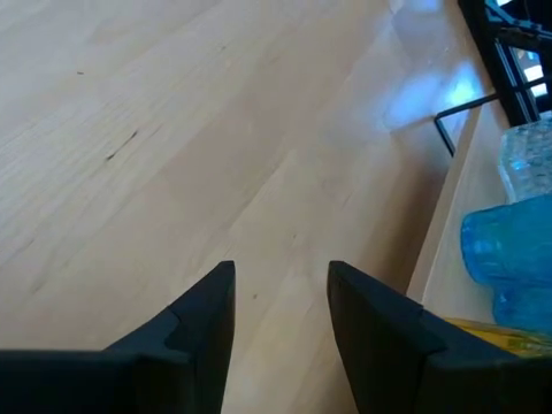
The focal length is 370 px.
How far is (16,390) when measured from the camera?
3.4cm

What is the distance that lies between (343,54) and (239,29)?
0.350 ft

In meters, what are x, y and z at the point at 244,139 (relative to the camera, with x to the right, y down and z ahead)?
(-0.019, -0.039, 0.214)

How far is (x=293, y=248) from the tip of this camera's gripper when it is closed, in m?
0.119

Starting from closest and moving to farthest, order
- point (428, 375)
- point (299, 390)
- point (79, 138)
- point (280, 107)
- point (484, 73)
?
point (428, 375) < point (79, 138) < point (299, 390) < point (280, 107) < point (484, 73)

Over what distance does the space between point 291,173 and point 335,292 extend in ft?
0.477

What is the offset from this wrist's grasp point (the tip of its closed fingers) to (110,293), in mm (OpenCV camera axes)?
(-70, 16, 40)

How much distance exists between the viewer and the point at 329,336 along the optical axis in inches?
9.41

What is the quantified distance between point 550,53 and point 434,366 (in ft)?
1.944

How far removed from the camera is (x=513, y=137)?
1.162 feet

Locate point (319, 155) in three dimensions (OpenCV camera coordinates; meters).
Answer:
(0.029, -0.035, 0.259)

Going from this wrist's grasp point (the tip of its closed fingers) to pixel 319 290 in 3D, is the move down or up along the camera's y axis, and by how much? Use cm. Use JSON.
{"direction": "down", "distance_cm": 3.3}

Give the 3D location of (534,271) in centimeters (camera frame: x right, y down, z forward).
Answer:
(17.0, 4.3, 25.9)

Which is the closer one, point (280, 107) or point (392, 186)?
point (280, 107)

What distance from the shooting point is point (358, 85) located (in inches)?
12.12

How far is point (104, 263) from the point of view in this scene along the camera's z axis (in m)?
0.150

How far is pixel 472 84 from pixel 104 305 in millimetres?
508

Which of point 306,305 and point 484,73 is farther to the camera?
point 484,73

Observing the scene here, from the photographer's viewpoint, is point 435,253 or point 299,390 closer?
point 299,390

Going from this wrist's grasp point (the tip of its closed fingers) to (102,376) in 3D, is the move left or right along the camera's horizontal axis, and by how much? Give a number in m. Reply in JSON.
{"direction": "left", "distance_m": 0.018}

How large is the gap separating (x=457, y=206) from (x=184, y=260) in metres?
0.215

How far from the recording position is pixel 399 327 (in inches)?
2.70

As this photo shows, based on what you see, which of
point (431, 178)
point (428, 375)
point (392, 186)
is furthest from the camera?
point (431, 178)

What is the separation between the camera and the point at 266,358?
0.662ft

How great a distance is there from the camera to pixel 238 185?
0.676ft

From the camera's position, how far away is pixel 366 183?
29.5cm

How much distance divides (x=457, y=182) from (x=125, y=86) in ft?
0.822
